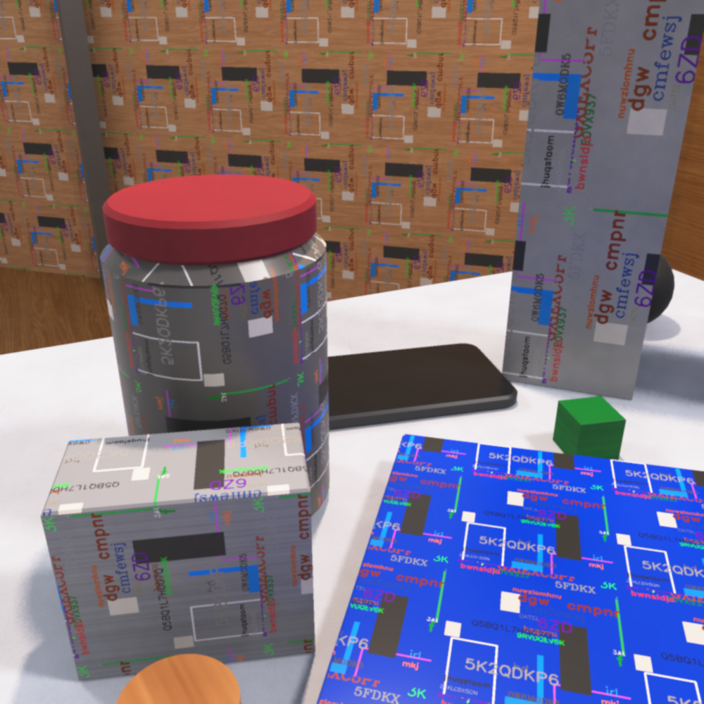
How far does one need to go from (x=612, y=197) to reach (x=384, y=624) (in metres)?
0.240

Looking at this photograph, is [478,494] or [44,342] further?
[44,342]

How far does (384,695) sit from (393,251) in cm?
272.0

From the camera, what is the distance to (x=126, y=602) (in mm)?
220

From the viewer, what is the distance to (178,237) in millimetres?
231

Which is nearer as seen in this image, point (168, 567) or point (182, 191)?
point (168, 567)

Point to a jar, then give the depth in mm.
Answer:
(220,308), 238 mm

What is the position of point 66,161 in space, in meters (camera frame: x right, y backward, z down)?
(-1.249, -3.128, -0.833)

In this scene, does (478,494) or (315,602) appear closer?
(315,602)

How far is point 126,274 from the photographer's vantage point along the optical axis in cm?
24.2

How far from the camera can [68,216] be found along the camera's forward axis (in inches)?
127.74

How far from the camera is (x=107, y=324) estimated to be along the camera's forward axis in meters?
2.843

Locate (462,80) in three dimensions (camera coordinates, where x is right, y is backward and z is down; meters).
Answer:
(0.391, -2.536, -0.963)

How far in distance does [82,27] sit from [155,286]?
297.0 cm

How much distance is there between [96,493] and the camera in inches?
8.29

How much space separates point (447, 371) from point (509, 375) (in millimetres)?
37

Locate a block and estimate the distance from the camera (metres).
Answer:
[588, 428], 0.333 metres

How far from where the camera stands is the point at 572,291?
1.261ft

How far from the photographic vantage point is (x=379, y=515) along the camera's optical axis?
282 millimetres
